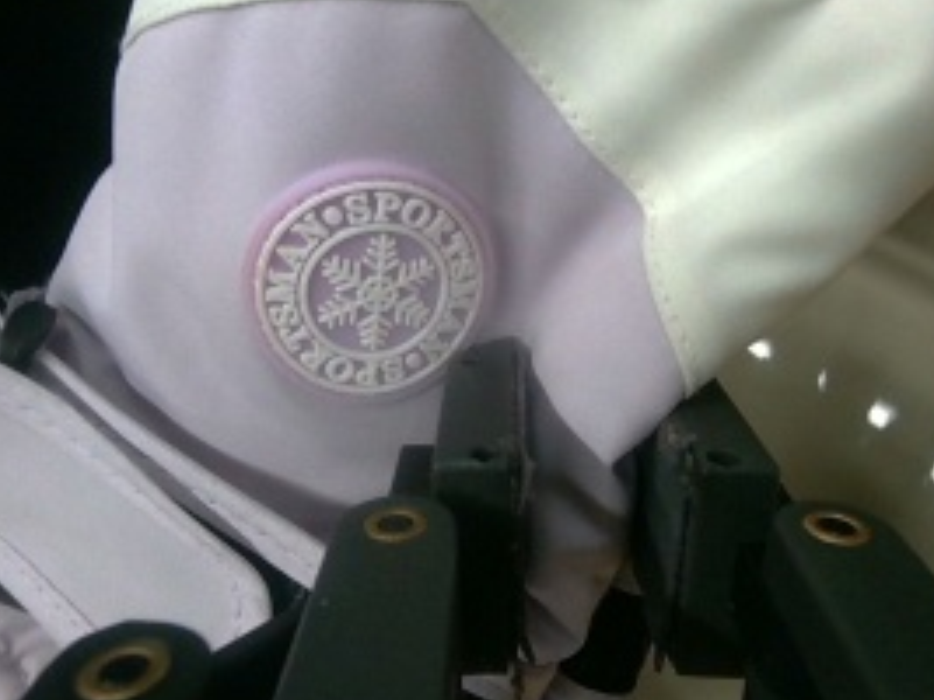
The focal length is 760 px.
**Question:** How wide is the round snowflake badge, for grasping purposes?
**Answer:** 27 mm

